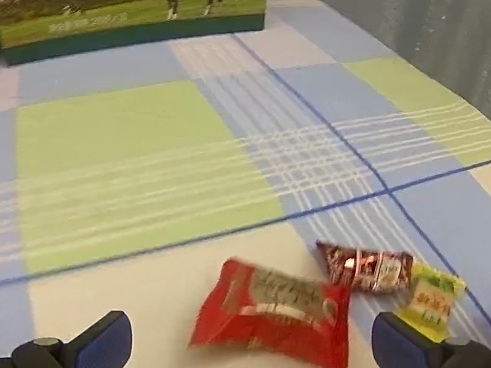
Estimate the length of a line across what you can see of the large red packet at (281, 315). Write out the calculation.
Real size ≈ 6.4 cm
Endpoints: (205, 300), (347, 328)
Apparent size = √((347 - 205)² + (328 - 300)²) = 145 px
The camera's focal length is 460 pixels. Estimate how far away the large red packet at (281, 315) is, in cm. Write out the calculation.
Depth = focal length × real size / apparent size = 460 × 6.4 / 145 = 20.3 cm
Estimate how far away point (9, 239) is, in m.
0.232
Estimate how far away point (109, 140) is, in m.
0.304
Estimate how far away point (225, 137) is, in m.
0.316
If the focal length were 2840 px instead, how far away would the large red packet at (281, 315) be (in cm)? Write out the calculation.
Depth = focal length × real size / apparent size = 2840 × 6.4 / 145 = 125.4 cm
